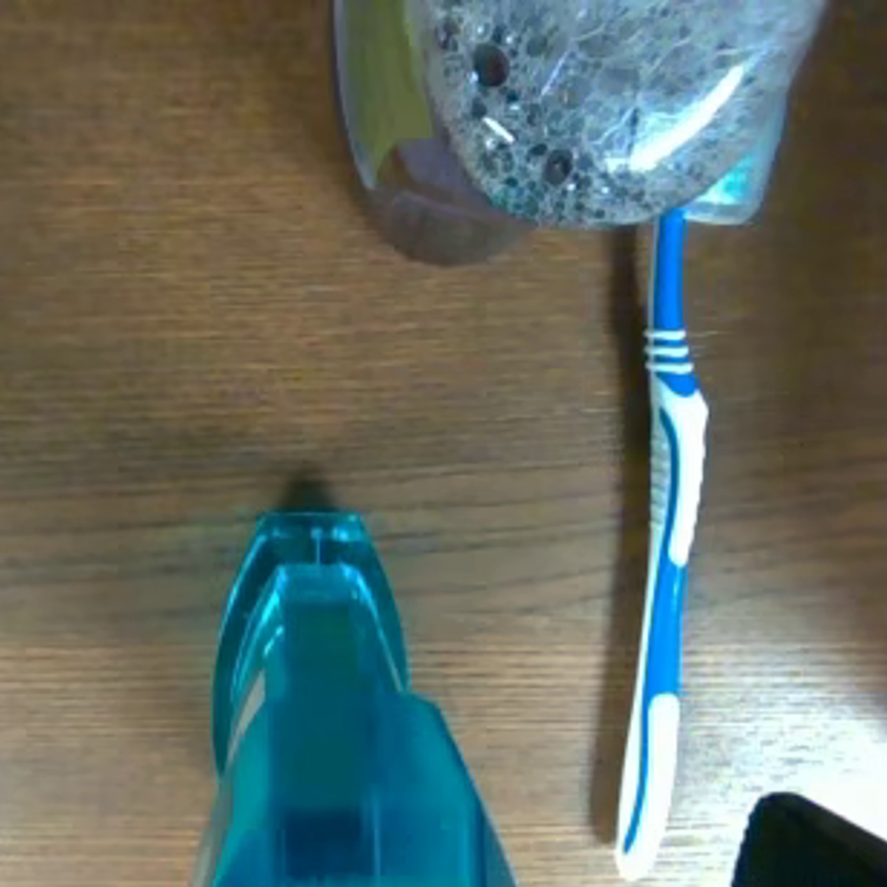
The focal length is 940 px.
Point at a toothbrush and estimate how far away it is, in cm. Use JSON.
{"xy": [678, 447], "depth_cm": 19.8}
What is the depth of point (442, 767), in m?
0.096
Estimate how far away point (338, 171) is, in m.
0.195
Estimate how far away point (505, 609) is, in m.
0.217
